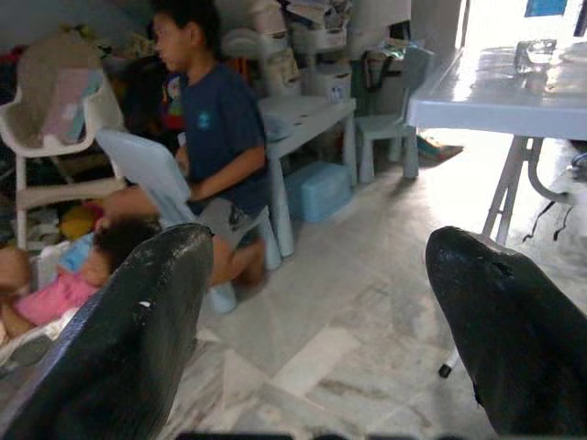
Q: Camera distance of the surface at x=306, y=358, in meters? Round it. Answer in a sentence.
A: From the lens, the surface at x=306, y=358 is about 1.08 m away.
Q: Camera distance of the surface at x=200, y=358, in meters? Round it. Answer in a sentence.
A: From the lens, the surface at x=200, y=358 is about 1.12 m away.
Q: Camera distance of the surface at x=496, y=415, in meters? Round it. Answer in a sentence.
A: From the lens, the surface at x=496, y=415 is about 0.07 m away.
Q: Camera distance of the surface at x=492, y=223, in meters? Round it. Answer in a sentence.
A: From the lens, the surface at x=492, y=223 is about 1.05 m away.
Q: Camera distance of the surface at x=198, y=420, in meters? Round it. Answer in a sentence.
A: From the lens, the surface at x=198, y=420 is about 0.96 m away.
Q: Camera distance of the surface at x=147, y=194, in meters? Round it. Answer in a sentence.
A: From the lens, the surface at x=147, y=194 is about 1.11 m away.
